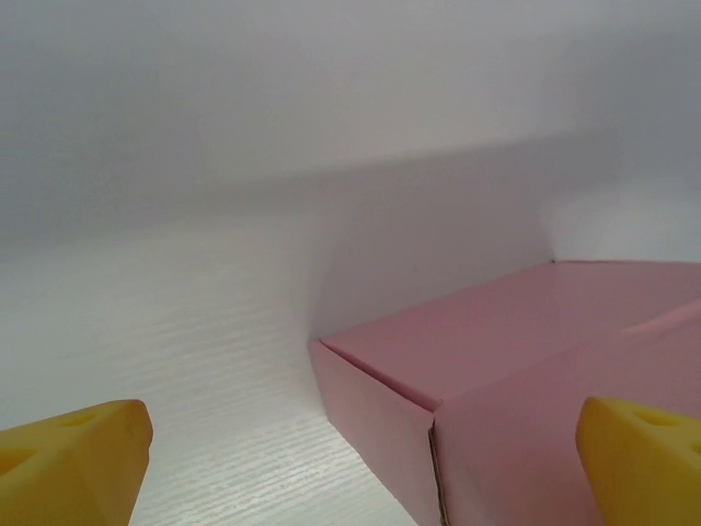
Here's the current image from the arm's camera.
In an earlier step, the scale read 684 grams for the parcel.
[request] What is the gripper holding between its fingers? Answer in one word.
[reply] Nothing
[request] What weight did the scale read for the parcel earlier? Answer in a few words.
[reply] 684 grams
[request] Determine whether the point at 243,149 is positioned at a distance of less than 30 centimetres from the camera. Return a boolean.
[reply] true
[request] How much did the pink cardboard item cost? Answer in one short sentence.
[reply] I can't tell its price from the photo.
[request] Estimate the camera's range to the spot seen at 433,467. Report lengths in centimeters. Roughly is fine. Say it as you would aloud.
[reply] eleven centimetres
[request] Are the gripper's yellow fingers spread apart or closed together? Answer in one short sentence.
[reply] The yellow fingers are spread apart.
